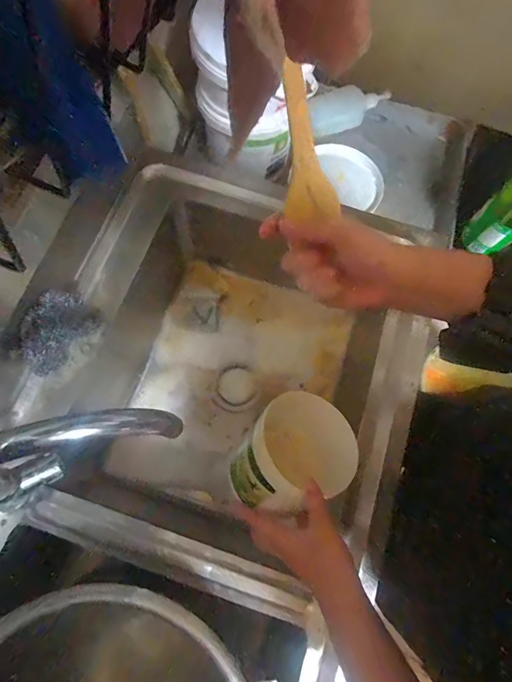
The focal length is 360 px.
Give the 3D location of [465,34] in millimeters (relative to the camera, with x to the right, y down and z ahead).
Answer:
(454, -664, 777)

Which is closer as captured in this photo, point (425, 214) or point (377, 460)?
point (377, 460)

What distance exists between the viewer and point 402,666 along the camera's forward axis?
1.019 feet

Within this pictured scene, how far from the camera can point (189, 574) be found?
462 millimetres

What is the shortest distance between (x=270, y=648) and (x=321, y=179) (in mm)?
578

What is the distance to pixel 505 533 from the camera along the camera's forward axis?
46.6cm

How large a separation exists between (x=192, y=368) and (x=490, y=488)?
1.752 feet

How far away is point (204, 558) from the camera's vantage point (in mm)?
463

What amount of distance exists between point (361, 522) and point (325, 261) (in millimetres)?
382

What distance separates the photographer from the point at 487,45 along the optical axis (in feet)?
2.581

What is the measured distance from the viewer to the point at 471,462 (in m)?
0.508

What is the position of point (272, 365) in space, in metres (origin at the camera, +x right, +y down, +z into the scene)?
(0.036, 0.053, 0.768)

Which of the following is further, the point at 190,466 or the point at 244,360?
the point at 244,360

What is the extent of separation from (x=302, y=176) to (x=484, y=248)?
0.577 metres

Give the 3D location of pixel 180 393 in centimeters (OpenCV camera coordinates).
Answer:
(-15.2, 10.6, 71.6)

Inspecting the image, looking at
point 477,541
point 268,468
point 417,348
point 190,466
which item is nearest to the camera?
point 268,468

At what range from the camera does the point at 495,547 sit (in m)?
0.462

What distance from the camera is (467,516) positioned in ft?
1.589

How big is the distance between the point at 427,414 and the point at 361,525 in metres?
0.187

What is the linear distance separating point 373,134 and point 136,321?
69.2cm

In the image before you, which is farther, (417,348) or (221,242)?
(221,242)

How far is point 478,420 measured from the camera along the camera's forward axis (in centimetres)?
51.6

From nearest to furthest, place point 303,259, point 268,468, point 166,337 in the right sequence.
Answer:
point 303,259 → point 268,468 → point 166,337
